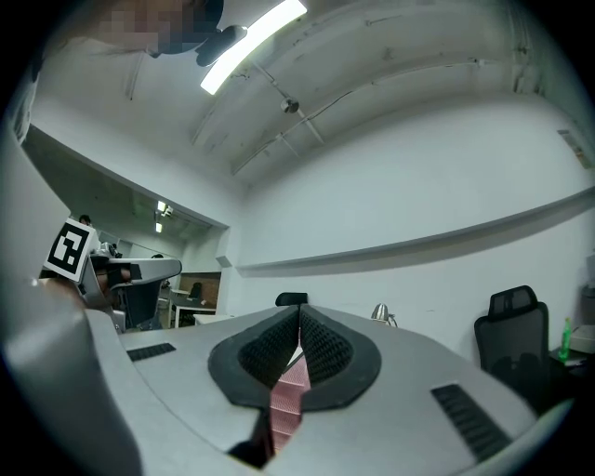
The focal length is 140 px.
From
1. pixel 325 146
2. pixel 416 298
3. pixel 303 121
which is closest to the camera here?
pixel 416 298

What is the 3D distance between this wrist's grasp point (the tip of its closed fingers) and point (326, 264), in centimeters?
126.3

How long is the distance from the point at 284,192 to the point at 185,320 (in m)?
3.949

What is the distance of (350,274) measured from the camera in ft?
3.762

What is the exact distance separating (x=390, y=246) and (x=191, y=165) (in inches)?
113.76

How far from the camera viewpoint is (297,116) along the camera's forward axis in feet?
5.248

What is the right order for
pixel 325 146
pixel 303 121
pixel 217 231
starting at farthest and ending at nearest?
1. pixel 217 231
2. pixel 325 146
3. pixel 303 121

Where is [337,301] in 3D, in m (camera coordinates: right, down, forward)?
(0.334, 0.563, 1.131)

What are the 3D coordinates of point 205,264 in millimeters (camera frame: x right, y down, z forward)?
(-2359, 700, 3131)

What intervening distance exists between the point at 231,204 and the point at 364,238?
2.245 m

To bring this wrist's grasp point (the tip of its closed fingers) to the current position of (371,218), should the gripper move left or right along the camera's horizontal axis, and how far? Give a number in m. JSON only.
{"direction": "right", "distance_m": 0.587}

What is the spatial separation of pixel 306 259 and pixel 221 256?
1486 millimetres

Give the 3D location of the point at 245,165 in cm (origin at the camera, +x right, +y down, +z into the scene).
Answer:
(-94.5, -127.2, 223.7)

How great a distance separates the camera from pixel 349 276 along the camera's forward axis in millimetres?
1152

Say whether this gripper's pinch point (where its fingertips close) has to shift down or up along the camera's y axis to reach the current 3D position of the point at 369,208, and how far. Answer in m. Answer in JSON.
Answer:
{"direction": "up", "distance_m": 0.288}

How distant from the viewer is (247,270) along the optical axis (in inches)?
81.29

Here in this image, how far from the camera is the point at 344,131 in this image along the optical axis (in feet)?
5.245

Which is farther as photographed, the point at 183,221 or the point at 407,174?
the point at 183,221

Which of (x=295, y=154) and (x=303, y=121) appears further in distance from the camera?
(x=295, y=154)

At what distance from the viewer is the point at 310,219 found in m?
1.442

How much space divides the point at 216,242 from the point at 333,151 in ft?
10.277

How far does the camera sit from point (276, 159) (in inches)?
83.64

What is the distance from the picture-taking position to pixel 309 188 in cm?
162.3

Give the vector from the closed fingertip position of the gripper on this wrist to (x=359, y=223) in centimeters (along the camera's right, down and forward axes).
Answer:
(50.2, -16.3, 99.8)

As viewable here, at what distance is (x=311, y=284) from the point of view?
1.344 meters

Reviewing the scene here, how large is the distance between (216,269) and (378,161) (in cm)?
325.5
